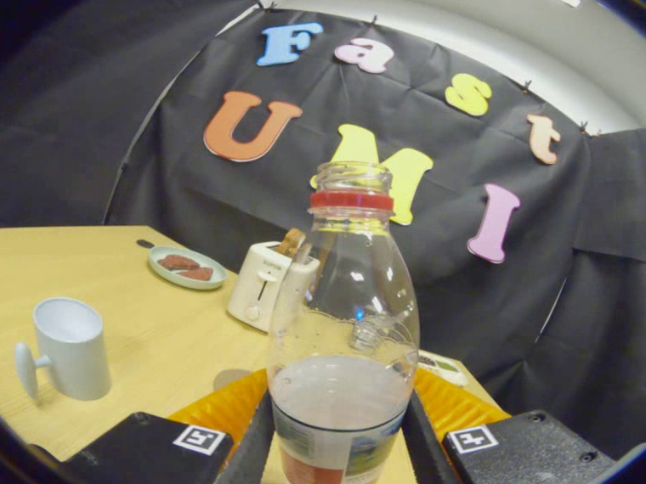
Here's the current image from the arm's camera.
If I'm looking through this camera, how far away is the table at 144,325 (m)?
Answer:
0.336 m
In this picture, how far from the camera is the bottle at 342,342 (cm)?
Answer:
8.5 cm
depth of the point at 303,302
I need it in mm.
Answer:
93 mm
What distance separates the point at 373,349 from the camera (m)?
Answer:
0.084 m
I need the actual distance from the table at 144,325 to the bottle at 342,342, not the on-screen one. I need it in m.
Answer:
0.386 m
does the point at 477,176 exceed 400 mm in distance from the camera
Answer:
yes
